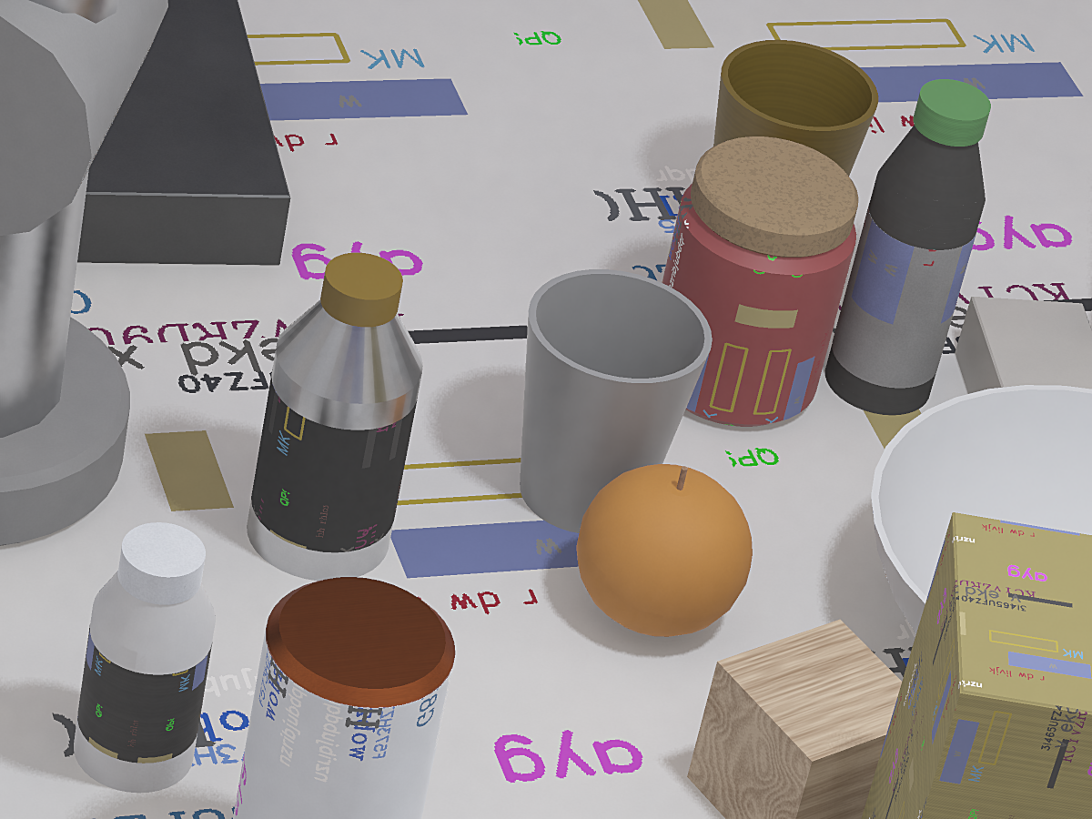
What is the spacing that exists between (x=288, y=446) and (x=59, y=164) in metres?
0.161

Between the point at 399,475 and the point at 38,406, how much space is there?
143 millimetres

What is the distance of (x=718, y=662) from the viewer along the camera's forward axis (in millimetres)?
1556

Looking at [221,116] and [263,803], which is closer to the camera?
[263,803]

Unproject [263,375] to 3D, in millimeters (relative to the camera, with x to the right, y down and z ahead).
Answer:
(-118, -14, 1743)

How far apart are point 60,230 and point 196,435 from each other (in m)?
0.153

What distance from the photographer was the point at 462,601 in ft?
5.416

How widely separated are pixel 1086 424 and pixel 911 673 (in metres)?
0.274

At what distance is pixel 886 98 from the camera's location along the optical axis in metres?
1.995

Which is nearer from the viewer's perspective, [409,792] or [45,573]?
[409,792]

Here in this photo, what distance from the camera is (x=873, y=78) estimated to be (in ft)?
6.583

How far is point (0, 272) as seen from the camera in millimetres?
1576

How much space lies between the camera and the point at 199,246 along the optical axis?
1790 millimetres

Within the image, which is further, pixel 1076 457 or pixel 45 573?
pixel 1076 457

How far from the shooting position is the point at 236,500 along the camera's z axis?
1676 mm

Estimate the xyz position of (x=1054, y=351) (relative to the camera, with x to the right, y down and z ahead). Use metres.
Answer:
(0.218, -0.025, 1.797)

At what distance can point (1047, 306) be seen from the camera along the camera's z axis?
1823 millimetres
